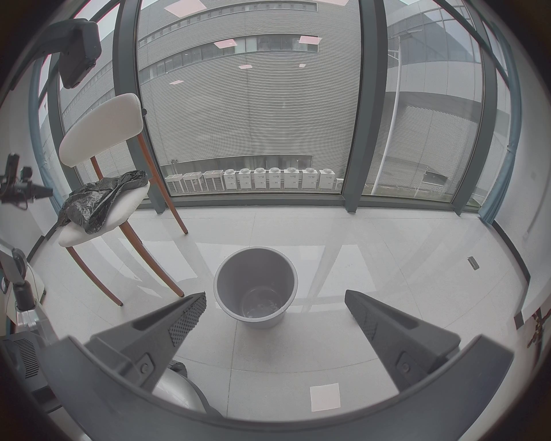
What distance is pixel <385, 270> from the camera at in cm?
47.8 centimeters
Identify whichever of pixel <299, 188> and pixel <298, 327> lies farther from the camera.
Pixel <299, 188>
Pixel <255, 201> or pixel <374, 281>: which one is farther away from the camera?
Pixel <255, 201>
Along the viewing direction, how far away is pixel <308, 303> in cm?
40.7 centimeters
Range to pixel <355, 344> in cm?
30.6 centimeters
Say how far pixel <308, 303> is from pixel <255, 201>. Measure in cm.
54.7 centimeters
